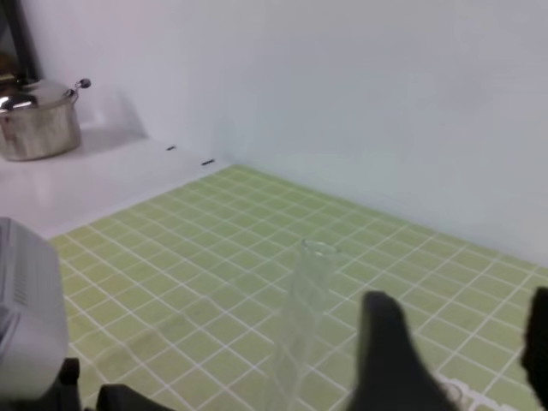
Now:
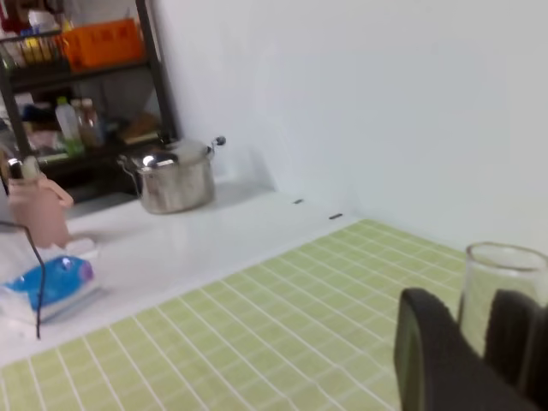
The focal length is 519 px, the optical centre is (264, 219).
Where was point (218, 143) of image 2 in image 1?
[82, 85]
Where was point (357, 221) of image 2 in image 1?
[227, 166]
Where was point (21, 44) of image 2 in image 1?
out of view
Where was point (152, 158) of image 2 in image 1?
[8, 100]
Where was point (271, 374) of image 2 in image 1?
[140, 309]
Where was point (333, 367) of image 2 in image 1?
[200, 298]
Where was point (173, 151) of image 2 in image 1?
[31, 92]
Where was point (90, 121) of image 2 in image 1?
out of view
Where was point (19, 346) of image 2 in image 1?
out of view
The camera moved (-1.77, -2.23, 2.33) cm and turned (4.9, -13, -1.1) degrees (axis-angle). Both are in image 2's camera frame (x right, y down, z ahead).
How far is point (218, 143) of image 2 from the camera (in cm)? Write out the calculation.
Match in image 1: (82, 85)
Lens distortion: small
Corrected for the turn = (82, 85) rotated by (-4.9, 13, 1.1) degrees = (211, 135)
Parallax in y = 135 − 143 = -8 px, too small to triangulate
Depth by eye ≈ 145.5 cm
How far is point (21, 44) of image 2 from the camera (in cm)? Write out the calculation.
Match in image 1: out of view, so can't triangulate
Depth by eye ≈ 170.2 cm
